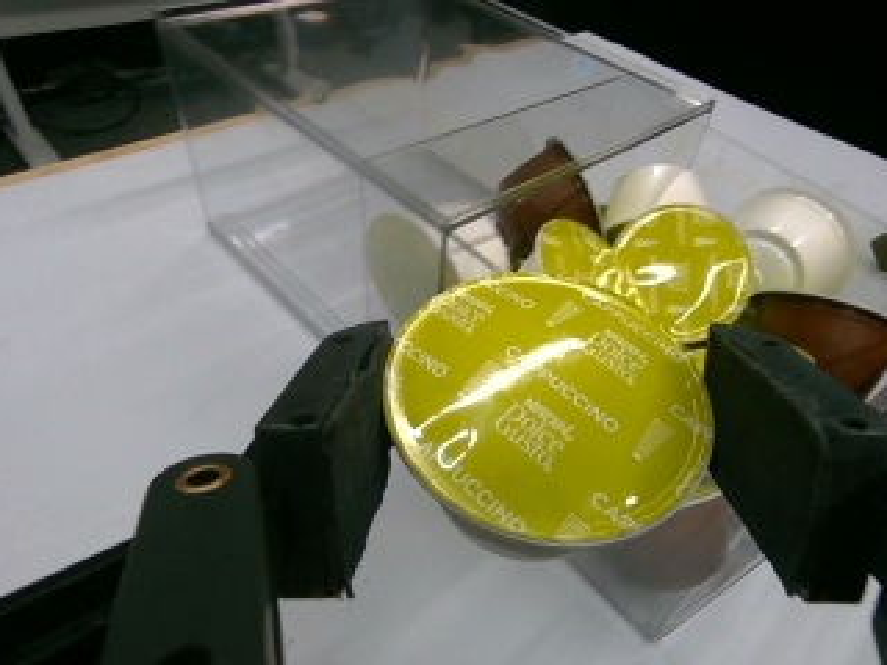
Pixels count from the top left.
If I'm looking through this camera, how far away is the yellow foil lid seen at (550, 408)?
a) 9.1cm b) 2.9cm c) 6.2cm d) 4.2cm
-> a
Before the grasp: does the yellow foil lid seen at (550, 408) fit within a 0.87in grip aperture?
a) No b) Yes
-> a
